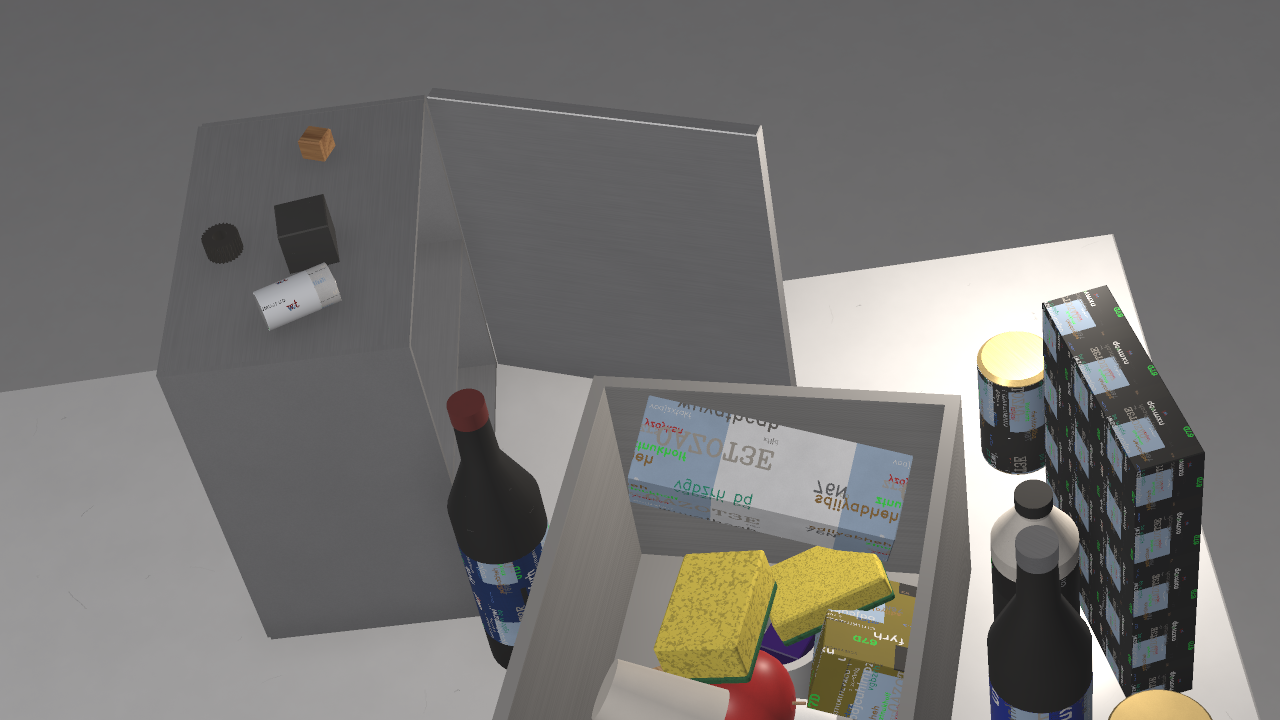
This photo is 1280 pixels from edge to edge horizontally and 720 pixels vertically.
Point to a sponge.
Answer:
(824,589)

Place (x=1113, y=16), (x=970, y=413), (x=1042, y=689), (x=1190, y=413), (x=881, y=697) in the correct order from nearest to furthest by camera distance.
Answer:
(x=1042, y=689) → (x=881, y=697) → (x=970, y=413) → (x=1190, y=413) → (x=1113, y=16)

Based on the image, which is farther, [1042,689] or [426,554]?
[426,554]

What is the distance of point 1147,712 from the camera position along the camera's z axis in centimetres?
167.5

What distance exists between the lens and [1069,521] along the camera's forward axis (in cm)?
179.4

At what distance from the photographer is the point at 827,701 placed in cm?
174.4

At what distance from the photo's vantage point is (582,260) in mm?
2041

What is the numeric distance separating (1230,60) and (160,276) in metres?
1.787

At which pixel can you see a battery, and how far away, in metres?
(297, 296), 1.760 metres

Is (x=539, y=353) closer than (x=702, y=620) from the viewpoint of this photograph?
No

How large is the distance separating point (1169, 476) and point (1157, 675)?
0.788 ft

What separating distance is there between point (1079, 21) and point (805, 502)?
2276 millimetres

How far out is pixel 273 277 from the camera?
1.821 meters

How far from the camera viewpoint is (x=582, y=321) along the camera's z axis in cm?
210.3

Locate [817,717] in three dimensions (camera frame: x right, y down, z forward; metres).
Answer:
(0.142, 0.285, 1.808)

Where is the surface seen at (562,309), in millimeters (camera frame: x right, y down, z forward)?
(-72, -47, 2100)

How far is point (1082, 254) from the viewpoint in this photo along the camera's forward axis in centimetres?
218.7

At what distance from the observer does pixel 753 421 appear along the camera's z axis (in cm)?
177.0

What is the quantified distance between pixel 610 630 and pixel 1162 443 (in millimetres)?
515
